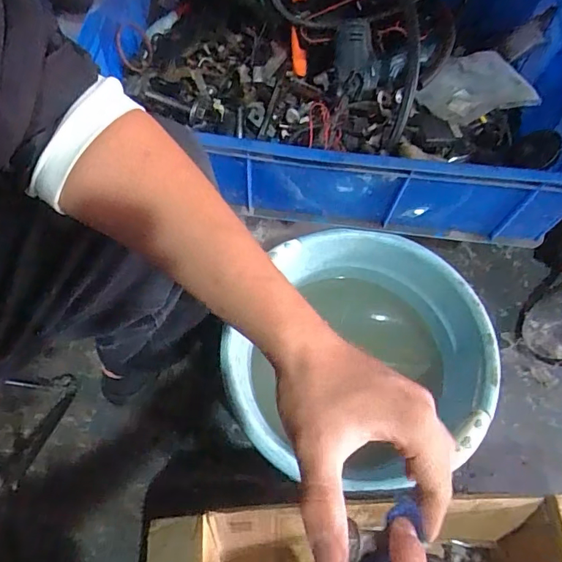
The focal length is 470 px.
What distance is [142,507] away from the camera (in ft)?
2.355

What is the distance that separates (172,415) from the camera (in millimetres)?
779

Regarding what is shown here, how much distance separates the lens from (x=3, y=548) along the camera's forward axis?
673mm

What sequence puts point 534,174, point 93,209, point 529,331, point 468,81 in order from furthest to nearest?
point 529,331 > point 468,81 > point 534,174 > point 93,209

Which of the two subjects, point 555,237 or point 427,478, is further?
point 555,237

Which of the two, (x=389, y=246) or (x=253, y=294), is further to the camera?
(x=389, y=246)

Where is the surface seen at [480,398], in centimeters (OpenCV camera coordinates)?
(26.9, 15.8, 63.9)

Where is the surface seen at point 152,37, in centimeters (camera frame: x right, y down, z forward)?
(-22.1, -41.8, 81.4)

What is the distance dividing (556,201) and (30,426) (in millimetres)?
837

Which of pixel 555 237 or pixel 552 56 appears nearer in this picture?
pixel 552 56

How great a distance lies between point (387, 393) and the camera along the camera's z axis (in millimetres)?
261

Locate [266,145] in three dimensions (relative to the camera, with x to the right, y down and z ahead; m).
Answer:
(-0.018, -0.167, 0.585)

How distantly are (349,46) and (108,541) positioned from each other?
0.815 m

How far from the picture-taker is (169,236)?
0.299 metres

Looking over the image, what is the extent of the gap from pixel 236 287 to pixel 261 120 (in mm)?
535

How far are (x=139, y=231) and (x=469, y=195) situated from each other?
489mm

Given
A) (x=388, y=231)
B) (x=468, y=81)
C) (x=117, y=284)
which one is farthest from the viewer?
(x=388, y=231)

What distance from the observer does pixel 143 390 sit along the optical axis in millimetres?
789

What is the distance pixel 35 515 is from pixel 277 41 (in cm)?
80.9

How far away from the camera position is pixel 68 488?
72.5 centimetres

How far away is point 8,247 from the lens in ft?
1.217

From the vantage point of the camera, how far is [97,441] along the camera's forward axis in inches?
29.96

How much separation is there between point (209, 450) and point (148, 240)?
53.2 cm
